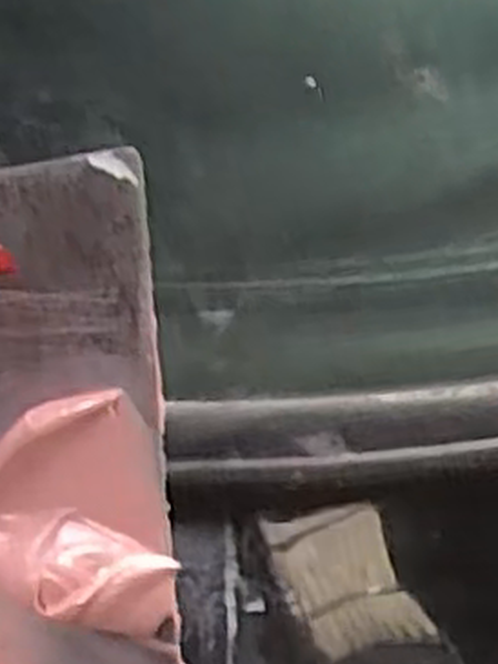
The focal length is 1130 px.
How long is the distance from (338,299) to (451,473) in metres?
0.061

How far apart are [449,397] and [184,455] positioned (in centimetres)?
7.6

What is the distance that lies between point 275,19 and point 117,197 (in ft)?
0.600

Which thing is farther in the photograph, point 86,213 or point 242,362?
point 242,362

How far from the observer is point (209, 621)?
320 millimetres

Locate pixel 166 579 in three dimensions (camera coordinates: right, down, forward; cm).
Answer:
(-1.6, 4.7, 22.1)

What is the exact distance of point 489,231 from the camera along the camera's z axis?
1.168 feet

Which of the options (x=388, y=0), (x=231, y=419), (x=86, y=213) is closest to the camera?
(x=86, y=213)

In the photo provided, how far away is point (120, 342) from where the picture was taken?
210 millimetres

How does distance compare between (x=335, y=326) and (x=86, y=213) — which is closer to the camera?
(x=86, y=213)

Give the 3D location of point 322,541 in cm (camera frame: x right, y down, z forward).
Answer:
(2.0, 5.7, 31.9)

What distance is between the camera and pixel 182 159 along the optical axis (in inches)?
12.33

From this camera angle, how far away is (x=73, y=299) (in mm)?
211

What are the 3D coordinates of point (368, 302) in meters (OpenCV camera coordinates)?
(0.036, -0.009, 0.345)

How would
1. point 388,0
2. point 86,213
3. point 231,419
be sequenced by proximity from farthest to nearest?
point 388,0 → point 231,419 → point 86,213

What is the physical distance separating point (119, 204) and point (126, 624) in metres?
0.082

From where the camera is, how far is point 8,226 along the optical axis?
212 millimetres

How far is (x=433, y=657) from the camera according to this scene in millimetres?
331

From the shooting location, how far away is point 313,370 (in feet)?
1.057

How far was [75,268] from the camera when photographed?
0.685ft

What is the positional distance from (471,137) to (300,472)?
12.8cm

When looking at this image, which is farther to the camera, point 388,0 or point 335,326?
point 388,0

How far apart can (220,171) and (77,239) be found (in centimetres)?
12.5
